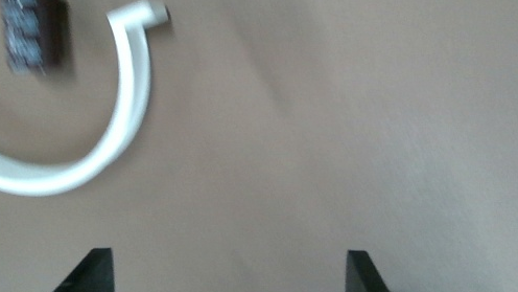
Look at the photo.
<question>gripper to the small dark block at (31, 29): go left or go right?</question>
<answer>For the small dark block at (31, 29), it's left.</answer>
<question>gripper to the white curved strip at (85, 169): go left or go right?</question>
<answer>For the white curved strip at (85, 169), it's left.</answer>
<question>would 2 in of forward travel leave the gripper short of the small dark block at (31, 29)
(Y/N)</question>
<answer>Y.</answer>
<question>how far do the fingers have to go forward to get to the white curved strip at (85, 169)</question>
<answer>0.090 m or so.</answer>
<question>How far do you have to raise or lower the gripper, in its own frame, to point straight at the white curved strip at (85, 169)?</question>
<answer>It's 0.024 m up.</answer>
